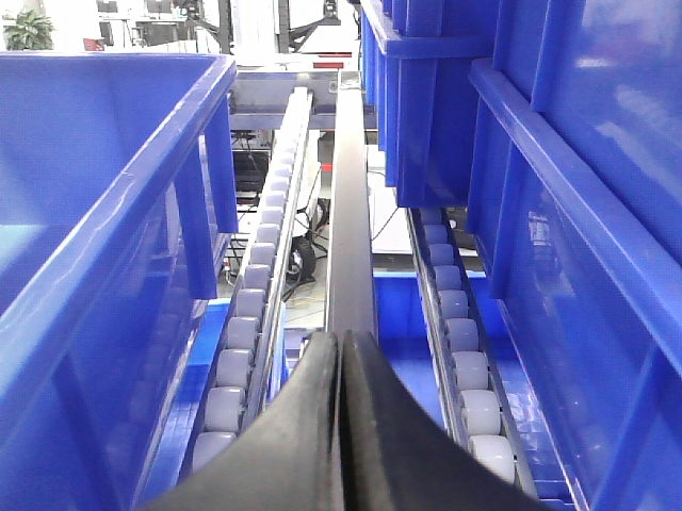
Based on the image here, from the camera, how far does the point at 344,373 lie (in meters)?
0.10

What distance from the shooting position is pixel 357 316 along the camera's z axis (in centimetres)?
38.2

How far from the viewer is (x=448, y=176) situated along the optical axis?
0.52 metres

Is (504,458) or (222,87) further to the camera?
(222,87)

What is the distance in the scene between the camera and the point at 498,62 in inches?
16.40

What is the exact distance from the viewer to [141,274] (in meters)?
0.28

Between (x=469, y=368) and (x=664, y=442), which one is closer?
(x=664, y=442)

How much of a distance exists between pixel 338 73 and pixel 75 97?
0.55m

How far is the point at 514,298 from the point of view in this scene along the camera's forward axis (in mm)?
386

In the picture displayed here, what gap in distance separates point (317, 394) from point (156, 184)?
0.667 feet

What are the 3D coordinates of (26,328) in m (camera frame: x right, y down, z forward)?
(-0.097, 0.028, 0.164)

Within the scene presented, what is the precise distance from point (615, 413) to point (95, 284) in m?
0.23

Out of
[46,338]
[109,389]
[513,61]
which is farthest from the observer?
[513,61]

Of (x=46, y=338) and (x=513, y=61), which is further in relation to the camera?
(x=513, y=61)

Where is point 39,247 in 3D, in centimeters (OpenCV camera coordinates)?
(-27.7, 0.8, 49.1)

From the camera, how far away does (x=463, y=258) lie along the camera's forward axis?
0.53 metres

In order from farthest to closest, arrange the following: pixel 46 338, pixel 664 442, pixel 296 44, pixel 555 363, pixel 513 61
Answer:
pixel 296 44, pixel 513 61, pixel 555 363, pixel 664 442, pixel 46 338

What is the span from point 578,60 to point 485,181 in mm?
179

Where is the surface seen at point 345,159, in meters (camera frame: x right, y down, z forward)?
(0.006, -0.096, 0.632)

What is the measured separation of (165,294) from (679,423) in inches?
10.50

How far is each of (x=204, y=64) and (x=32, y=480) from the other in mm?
349

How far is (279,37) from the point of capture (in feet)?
6.69

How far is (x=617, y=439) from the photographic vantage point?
0.23 m
